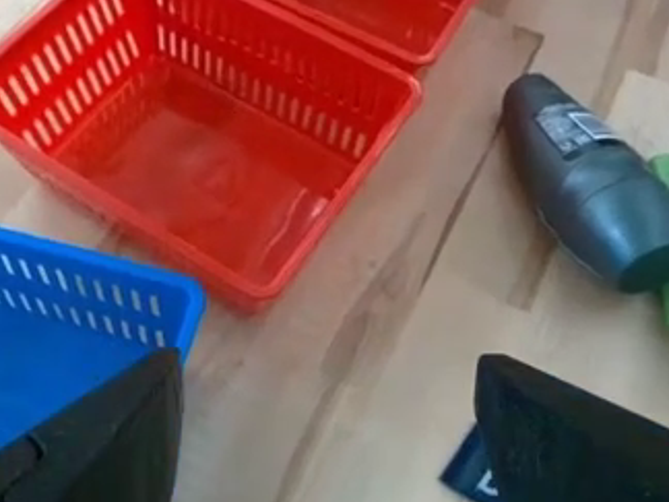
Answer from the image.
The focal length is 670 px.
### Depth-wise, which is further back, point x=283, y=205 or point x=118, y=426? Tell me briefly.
Point x=283, y=205, I'd say.

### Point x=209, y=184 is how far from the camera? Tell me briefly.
That's 11.8 in.

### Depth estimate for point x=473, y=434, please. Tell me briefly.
10.1 in, roughly.

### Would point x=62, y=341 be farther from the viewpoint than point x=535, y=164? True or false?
False

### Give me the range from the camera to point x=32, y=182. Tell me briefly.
11.6 in.

